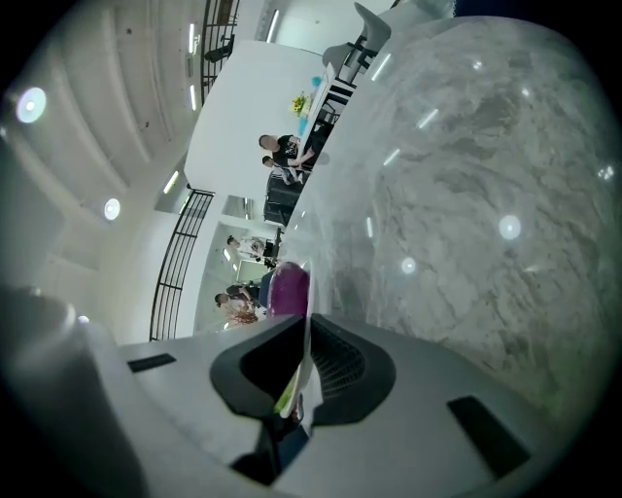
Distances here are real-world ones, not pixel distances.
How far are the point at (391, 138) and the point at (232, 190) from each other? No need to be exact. 190 inches.
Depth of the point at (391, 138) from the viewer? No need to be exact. 5 inches.
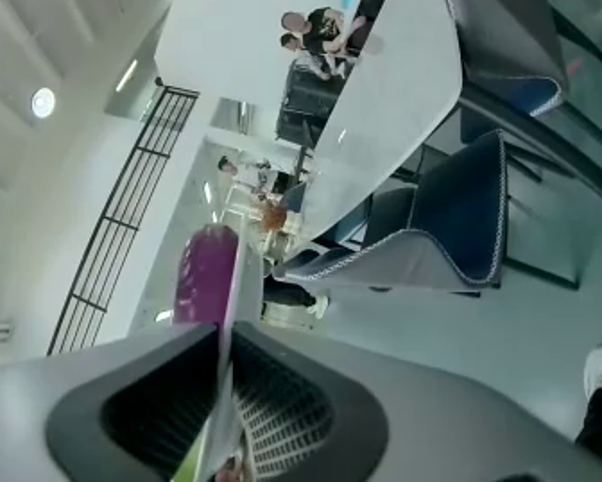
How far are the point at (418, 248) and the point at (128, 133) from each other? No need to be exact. 225 inches.
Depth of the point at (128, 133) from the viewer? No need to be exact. 172 inches.
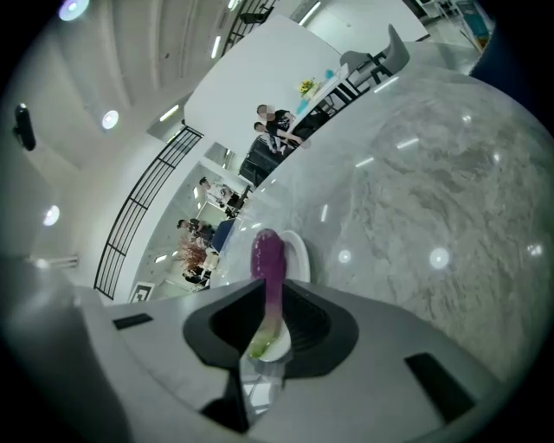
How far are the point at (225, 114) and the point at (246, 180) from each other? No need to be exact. 85 inches.
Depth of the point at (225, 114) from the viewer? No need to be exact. 113 inches.
